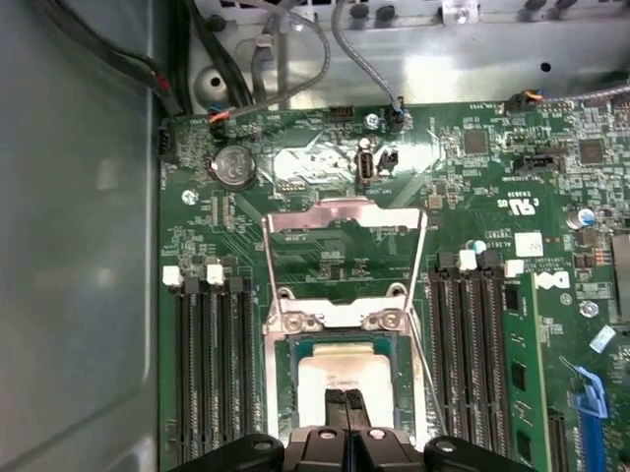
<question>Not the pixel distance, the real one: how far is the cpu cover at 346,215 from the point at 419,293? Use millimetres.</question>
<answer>Somewhere around 72 mm.</answer>
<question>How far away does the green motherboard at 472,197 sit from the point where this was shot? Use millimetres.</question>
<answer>It's about 195 mm away.</answer>
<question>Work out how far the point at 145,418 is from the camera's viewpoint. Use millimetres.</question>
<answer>Roughly 179 mm.</answer>
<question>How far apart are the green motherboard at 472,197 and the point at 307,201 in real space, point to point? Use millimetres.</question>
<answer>Approximately 83 mm.</answer>
